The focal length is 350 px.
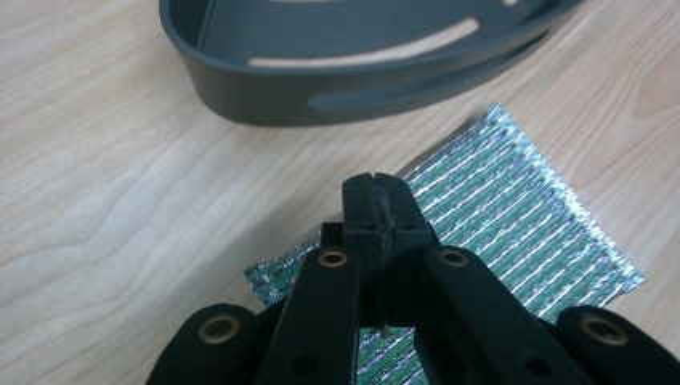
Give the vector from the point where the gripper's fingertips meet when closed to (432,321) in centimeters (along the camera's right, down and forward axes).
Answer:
(1.0, 2.0, -3.9)

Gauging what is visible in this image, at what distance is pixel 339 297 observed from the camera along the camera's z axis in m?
0.06

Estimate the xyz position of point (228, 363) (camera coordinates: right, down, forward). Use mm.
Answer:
(-17, 25, 51)

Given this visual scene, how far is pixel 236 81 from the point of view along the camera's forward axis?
4.76 inches

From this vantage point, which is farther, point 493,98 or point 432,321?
point 493,98

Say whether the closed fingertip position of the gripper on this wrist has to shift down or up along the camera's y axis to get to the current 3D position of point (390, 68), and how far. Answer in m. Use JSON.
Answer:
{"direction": "up", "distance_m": 0.052}

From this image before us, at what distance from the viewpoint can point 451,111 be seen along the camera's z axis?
16.3 cm

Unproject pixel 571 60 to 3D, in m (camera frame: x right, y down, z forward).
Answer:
(0.119, -0.069, 0.178)

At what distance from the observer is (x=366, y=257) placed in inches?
3.25

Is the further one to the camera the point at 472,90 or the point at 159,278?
the point at 472,90

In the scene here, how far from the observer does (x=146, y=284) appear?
13.0 centimetres

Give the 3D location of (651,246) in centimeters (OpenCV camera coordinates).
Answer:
(14.0, 2.4, 15.5)

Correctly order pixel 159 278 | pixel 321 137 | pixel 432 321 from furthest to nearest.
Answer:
1. pixel 321 137
2. pixel 159 278
3. pixel 432 321

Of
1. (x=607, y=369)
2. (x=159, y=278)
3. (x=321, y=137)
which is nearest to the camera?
(x=607, y=369)

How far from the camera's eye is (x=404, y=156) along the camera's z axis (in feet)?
0.51

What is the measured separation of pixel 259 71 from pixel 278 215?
0.06 meters

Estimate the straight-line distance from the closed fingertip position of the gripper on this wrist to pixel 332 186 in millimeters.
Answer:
37

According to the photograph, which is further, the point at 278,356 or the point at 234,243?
the point at 234,243

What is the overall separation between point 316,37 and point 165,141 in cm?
8.3

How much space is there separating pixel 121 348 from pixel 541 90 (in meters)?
0.21

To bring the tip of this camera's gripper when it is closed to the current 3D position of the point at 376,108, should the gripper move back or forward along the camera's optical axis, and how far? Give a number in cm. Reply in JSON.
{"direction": "forward", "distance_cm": 3.2}

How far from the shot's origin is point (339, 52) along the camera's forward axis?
164 millimetres

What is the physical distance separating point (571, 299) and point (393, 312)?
9.1 centimetres

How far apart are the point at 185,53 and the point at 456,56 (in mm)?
97

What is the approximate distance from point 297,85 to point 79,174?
0.313 ft

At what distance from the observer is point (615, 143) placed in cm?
16.7

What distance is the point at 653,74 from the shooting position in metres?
0.18
